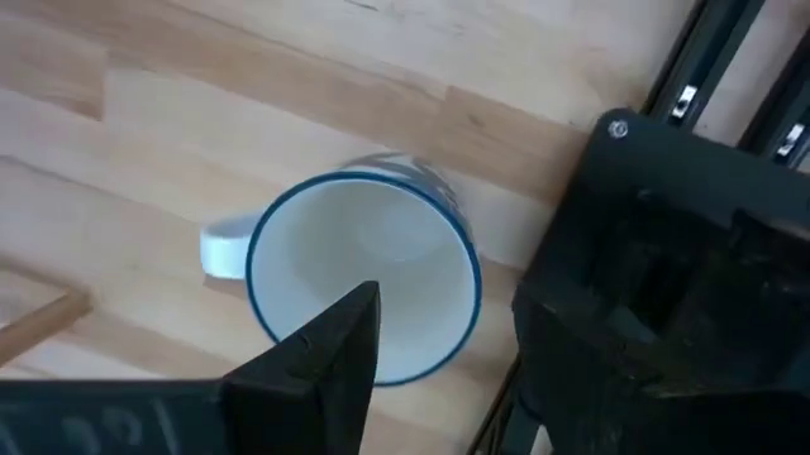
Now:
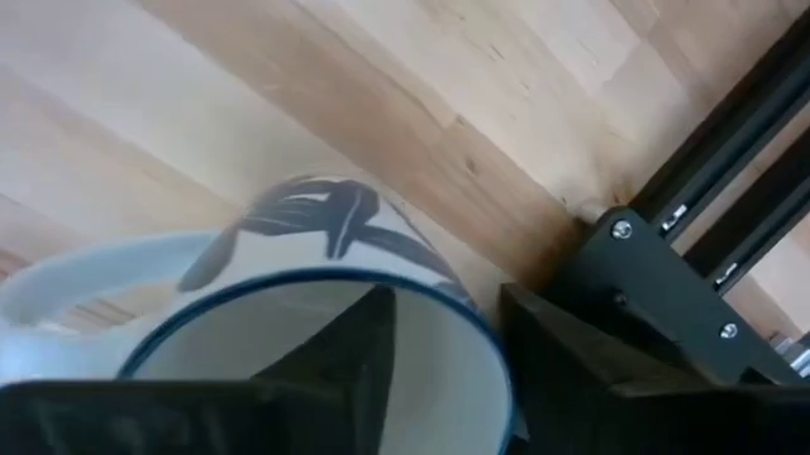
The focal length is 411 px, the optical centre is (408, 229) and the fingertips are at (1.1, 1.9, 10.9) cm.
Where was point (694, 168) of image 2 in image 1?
[687, 48]
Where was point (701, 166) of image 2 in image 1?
[693, 42]
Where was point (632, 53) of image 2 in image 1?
out of view
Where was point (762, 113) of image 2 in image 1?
out of view
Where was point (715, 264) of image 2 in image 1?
[767, 135]
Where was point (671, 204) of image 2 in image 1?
[673, 89]
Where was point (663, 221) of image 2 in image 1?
[672, 109]
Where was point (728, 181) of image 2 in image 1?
[737, 43]
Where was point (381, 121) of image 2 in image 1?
[395, 111]
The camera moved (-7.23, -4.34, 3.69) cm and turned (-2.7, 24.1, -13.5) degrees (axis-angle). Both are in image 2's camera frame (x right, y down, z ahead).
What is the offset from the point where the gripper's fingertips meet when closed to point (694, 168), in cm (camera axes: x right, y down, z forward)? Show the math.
Same point in image 1: (687, 48)
Lens distortion: small
Without the rotation = (687, 48) rotated by (2.7, -24.1, 13.5) degrees = (514, 100)
Disparity in x = 514 − 694 = -180 px
Pixels from centre = 514 − 408 = 106 px
Depth = (focal length × move right − pixels from centre × move ahead) ÷ disparity = (411 × (-7.23) − 106 × 3.69) ÷ (-180) = (-2971.53 − 391.14) ÷ (-180) = -3362.67 ÷ (-180) = 18.7 cm
Right of the camera = (x − centre x) × depth ÷ focal length = (694 − 408) × 18.7 ÷ 411 = 13.0 cm
Down from the camera = (y − centre y) × depth ÷ focal length = (168 − 229) × 18.7 ÷ 411 = -2.8 cm
From the fingertips = (right, down, depth) − fingertips = (13.0, -2.8, 18.7) − (1.1, 1.9, 10.9) = (11.9, -4.7, 7.8) cm
Between the fingers? no
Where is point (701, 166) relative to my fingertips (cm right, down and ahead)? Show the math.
Same point in image 1: (693, 42)
Lens distortion: small
Without the rotation = (693, 42) rotated by (2.7, -24.1, 13.5) degrees = (519, 97)
Disparity in x = 519 − 701 = -182 px
Pixels from centre = 519 − 408 = 111 px
Depth = (focal length × move right − pixels from centre × move ahead) ÷ disparity = (411 × (-7.23) − 111 × 3.69) ÷ (-182) = (-2971.53 − 409.59) ÷ (-182) = -3381.12 ÷ (-182) = 18.6 cm
Right of the camera = (x − centre x) × depth ÷ focal length = (701 − 408) × 18.6 ÷ 411 = 13.3 cm
Down from the camera = (y − centre y) × depth ÷ focal length = (166 − 229) × 18.6 ÷ 411 = -2.9 cm
From the fingertips = (right, down, depth) − fingertips = (13.3, -2.9, 18.6) − (1.1, 1.9, 10.9) = (12.2, -4.8, 7.7) cm
Between the fingers? no
